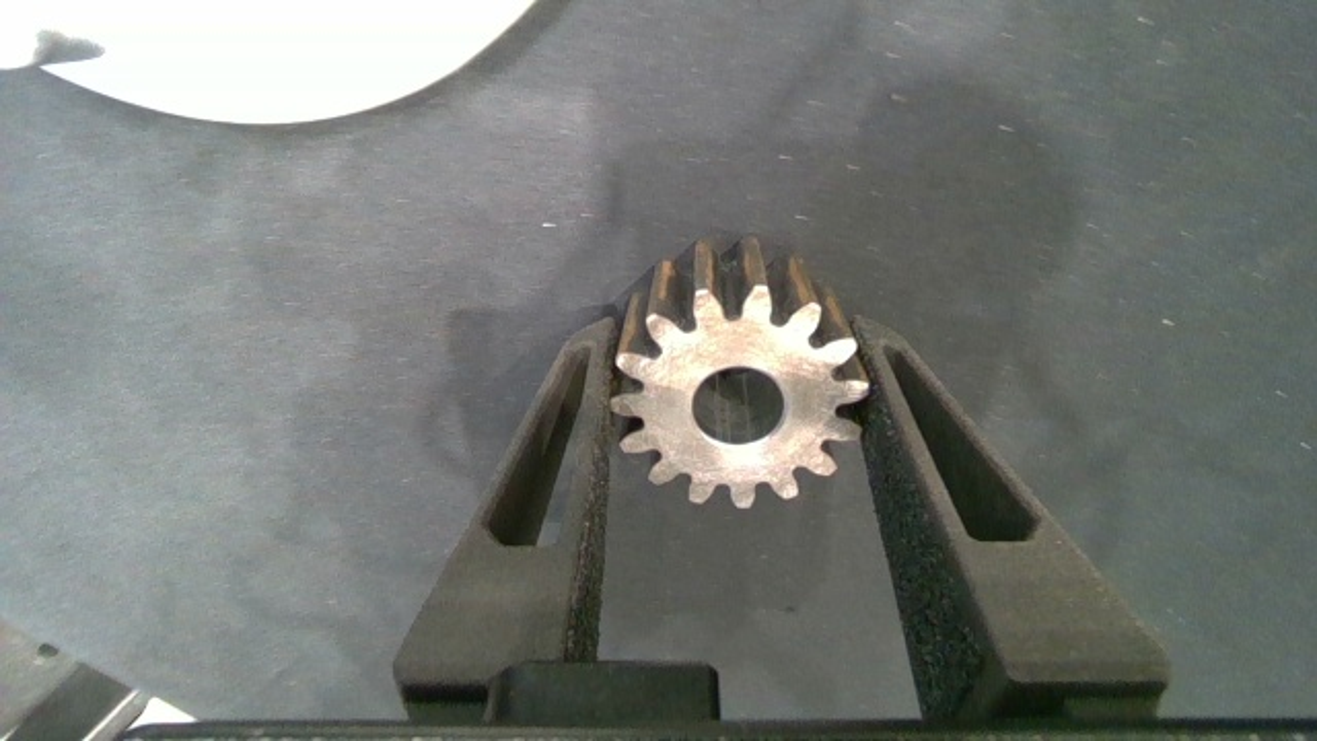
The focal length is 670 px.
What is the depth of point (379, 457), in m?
0.150
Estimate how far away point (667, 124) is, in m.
0.112
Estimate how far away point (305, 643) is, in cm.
18.3
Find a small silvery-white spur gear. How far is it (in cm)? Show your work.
Location: (762, 353)
Edge pixels: (618, 355), (867, 388)
Size in pixels = sqrt((867 - 618)**2 + (388 - 355)**2) = 251 px
Actual size ~ 4.0 cm
Distance = focal length * actual size / size in pixels = 670 * 4.0 / 251 = 10.7 cm
